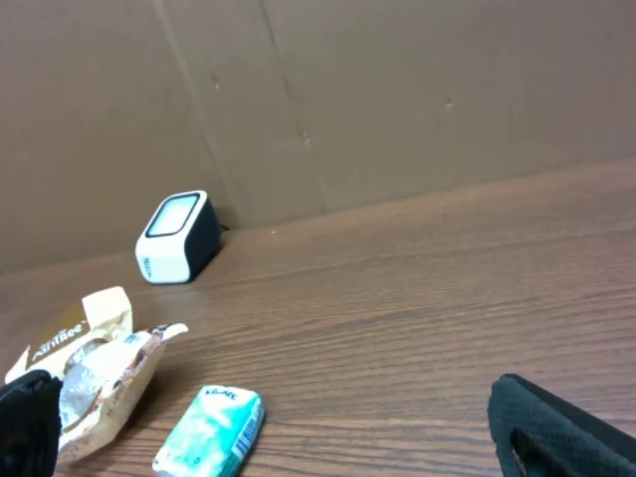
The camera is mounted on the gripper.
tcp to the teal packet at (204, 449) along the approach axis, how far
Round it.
About 0.13 m, forward only.
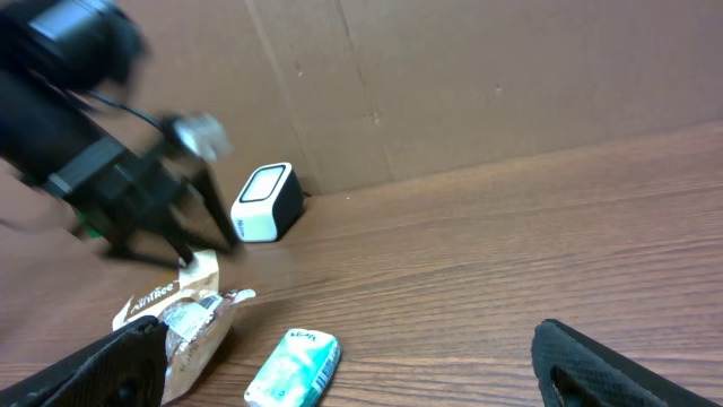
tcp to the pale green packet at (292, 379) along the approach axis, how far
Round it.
About 0.13 m, forward only.
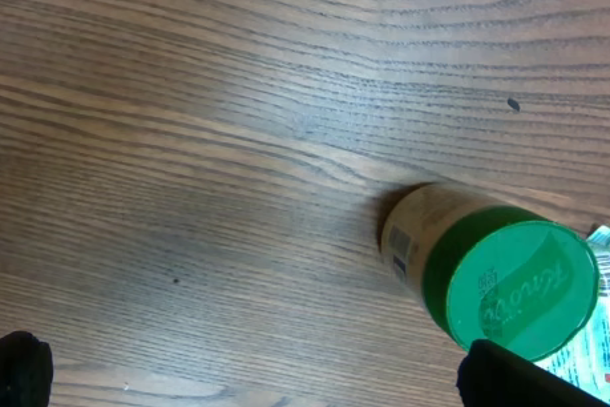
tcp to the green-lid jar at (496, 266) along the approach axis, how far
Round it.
About 0.08 m, forward only.
